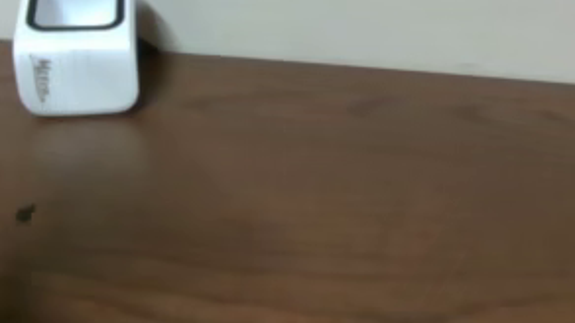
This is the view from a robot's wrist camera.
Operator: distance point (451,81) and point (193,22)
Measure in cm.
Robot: 24.5
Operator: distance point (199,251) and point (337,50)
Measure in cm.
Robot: 28.7
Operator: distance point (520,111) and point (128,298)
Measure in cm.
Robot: 36.1
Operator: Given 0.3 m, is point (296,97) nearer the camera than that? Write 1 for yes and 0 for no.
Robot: 0
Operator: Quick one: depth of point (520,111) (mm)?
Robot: 535
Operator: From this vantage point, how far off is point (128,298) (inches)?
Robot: 13.5
